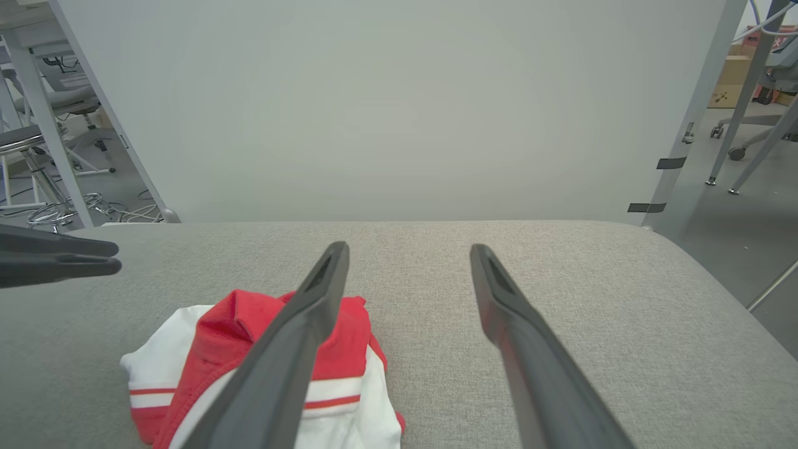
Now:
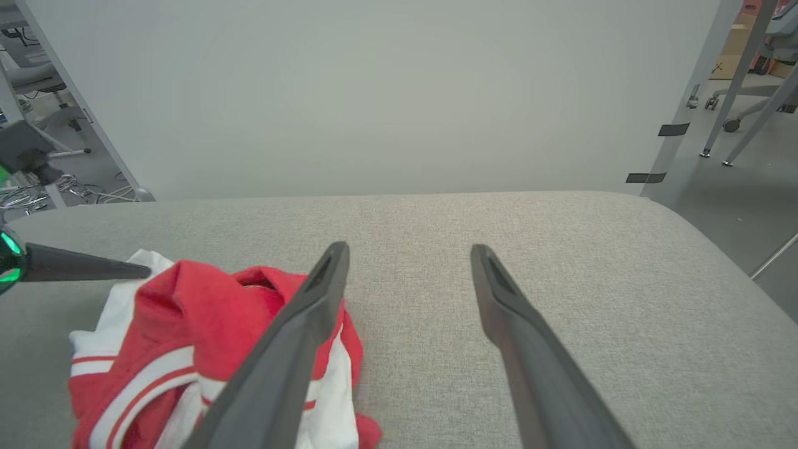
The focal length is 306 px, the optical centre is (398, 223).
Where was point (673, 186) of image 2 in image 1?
[678, 215]
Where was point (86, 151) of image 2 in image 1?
[111, 170]
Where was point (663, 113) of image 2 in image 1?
[659, 146]
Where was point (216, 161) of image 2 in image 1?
[240, 185]
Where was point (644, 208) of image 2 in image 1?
[642, 238]
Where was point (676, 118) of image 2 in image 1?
[673, 153]
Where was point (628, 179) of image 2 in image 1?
[630, 209]
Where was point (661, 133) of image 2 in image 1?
[659, 166]
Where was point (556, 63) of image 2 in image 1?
[557, 102]
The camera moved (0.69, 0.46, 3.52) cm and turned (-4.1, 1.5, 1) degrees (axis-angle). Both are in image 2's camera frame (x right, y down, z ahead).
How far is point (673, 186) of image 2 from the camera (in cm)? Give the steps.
Same point in image 1: (678, 215)
Lens distortion: too large to triangulate
Depth ≈ 125.7 cm
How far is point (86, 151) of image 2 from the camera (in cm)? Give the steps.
Same point in image 1: (111, 170)
Lens distortion: too large to triangulate
Depth ≈ 186.1 cm
